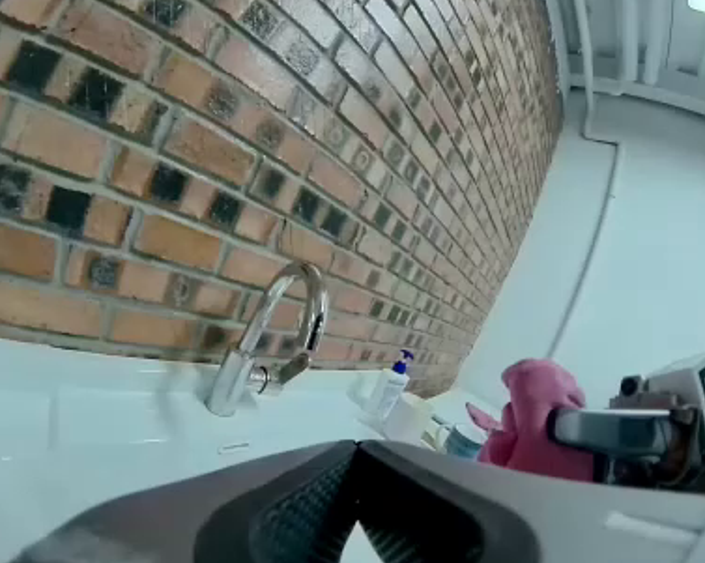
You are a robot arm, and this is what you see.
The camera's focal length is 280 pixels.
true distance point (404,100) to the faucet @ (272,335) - 21 in
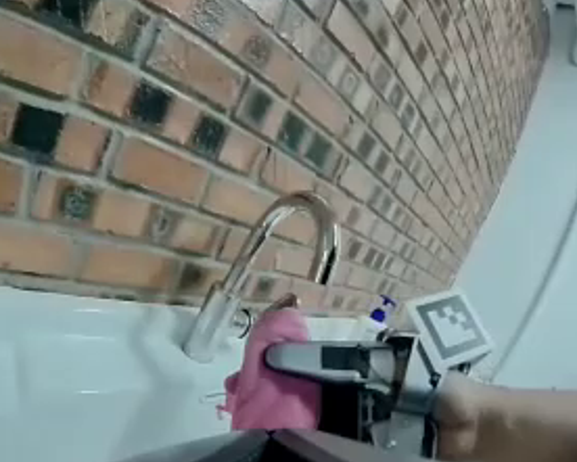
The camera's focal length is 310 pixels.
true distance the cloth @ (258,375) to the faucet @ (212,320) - 6 in
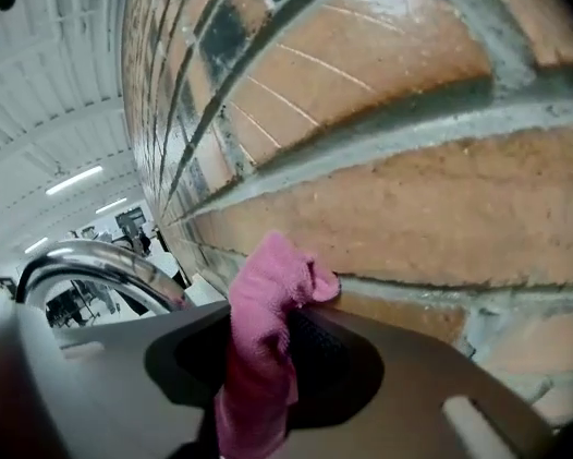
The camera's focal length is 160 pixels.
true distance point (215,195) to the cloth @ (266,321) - 5 in
